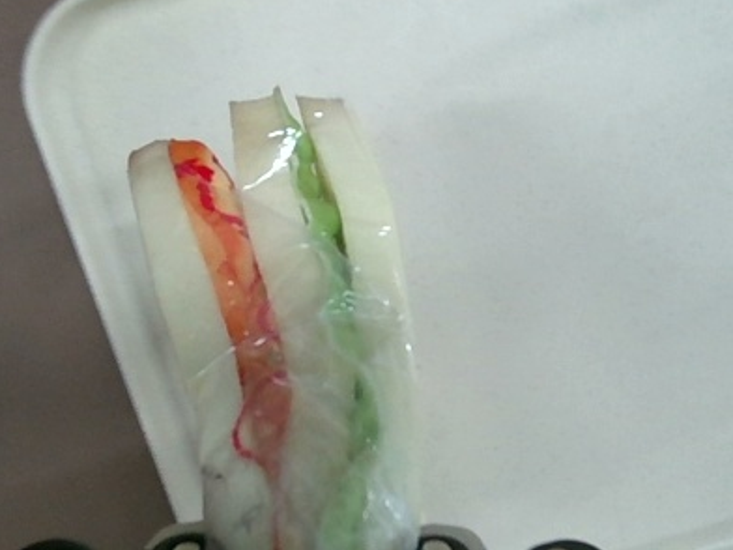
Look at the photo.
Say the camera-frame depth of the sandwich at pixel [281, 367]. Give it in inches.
approximately 5.2 inches
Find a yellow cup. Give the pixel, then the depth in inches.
not in this picture
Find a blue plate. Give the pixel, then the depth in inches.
no blue plate visible
